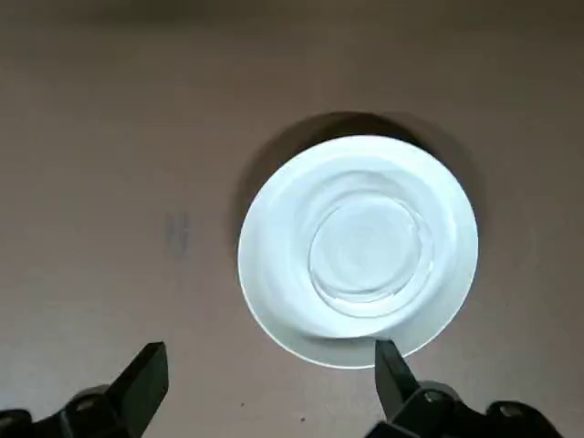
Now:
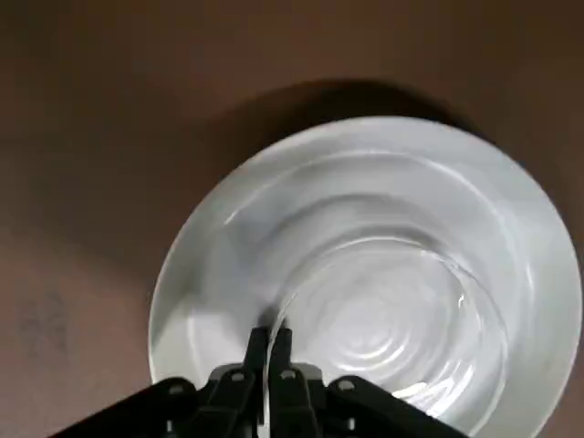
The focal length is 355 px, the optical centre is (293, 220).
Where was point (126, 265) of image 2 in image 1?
[224, 203]
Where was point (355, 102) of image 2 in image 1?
[358, 125]
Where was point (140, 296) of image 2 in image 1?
[230, 221]
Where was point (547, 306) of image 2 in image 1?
[457, 250]
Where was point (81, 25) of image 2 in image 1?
[220, 74]
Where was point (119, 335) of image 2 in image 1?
[215, 242]
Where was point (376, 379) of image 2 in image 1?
[356, 285]
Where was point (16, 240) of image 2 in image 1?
[170, 183]
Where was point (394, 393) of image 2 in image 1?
[366, 296]
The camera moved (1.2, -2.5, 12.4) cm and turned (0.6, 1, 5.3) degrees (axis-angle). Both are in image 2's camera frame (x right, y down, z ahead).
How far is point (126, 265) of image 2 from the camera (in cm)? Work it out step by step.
Match in image 1: (224, 203)
Lens distortion: small
Corrected for the turn = (224, 203) rotated by (-0.6, -1, -5.3) degrees = (216, 213)
Shift in x = 216 - 126 = 90 px
Pixels from centre = 216 - 293 = -77 px
Depth = (focal length × move right - pixels from centre × move ahead) / shift = (355 × 1.2 - (-77) × 12.4) / 90 = (426 - (-954.8)) / 90 = 1380.8 / 90 = 15.3 cm
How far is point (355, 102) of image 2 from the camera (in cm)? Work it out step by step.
Match in image 1: (358, 125)
Lens distortion: small
Corrected for the turn = (358, 125) rotated by (-0.6, -1, -5.3) degrees = (343, 124)
Shift in y = 124 - 102 = 22 px
Pixels from centre = 124 - 220 = -96 px
Depth = (focal length × move down - pixels from centre × move ahead) / shift = (355 × (-2.5) - (-96) × 12.4) / 22 = (-887.5 - (-1190.4)) / 22 = 302.9 / 22 = 13.8 cm
